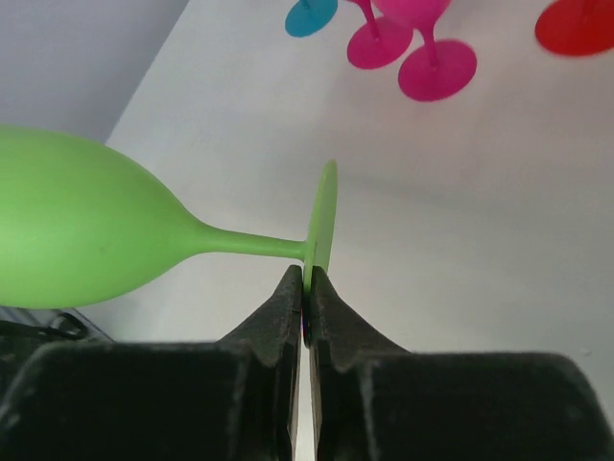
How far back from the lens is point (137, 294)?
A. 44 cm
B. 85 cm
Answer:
A
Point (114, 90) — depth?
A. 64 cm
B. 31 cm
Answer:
A
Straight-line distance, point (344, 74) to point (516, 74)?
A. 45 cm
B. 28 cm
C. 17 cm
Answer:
C
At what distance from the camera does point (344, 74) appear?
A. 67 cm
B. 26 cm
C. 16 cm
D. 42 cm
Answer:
D
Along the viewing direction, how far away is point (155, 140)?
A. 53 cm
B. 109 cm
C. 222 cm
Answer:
A
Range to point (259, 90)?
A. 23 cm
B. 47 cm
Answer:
B
